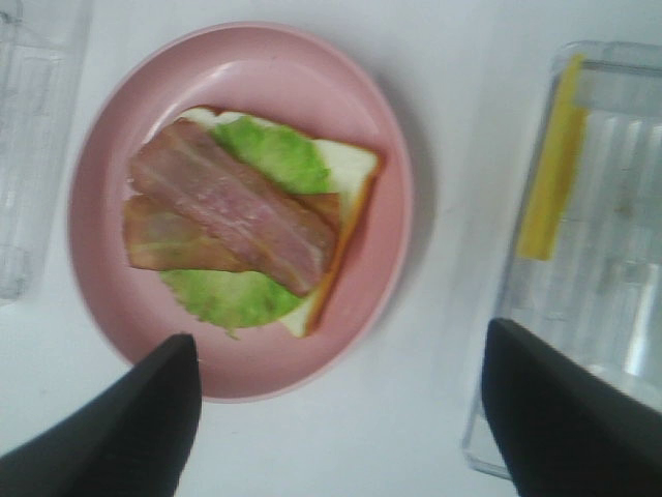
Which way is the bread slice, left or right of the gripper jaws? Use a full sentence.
To reach the bread slice, the hand has to go right.
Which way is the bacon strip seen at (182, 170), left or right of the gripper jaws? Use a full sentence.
To reach the bacon strip seen at (182, 170), the hand has to go left.
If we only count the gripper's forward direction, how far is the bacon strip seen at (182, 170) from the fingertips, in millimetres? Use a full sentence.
Along the gripper's pointing direction, the bacon strip seen at (182, 170) lies ahead of the fingertips by 182 mm.
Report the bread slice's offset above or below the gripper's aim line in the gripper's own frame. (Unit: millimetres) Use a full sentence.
Seen from the wrist camera, the bread slice sits off the gripper axis vertically, at 7 mm up.
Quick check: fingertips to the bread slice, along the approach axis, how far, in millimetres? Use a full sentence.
The remaining forward travel before the fingers are even with the bread slice is 166 mm.
